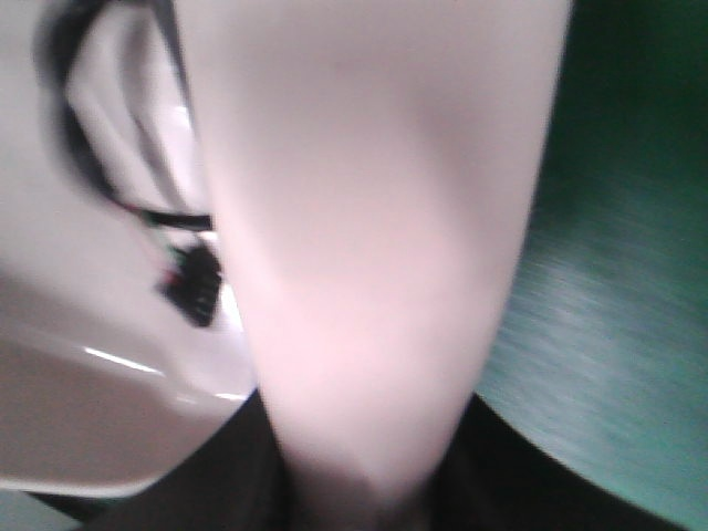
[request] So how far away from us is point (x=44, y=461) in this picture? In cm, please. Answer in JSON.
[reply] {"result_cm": 17.9}
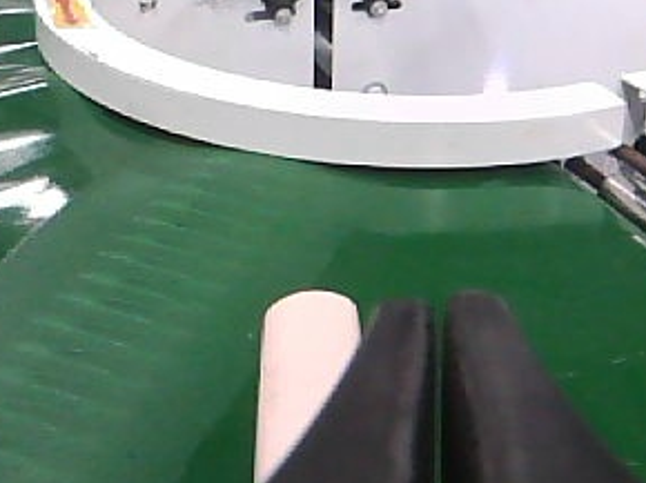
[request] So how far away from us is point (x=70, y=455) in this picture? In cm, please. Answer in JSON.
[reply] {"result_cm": 46.2}
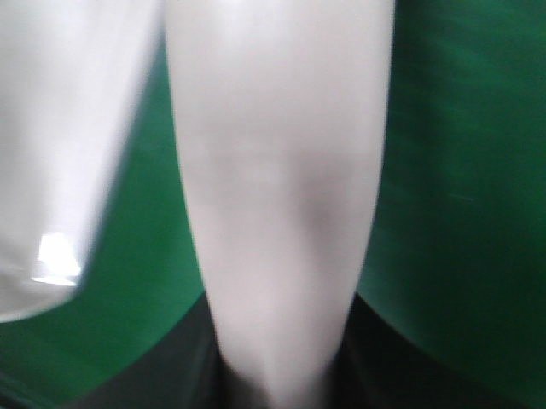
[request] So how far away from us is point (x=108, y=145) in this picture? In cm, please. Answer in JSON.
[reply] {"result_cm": 20.4}
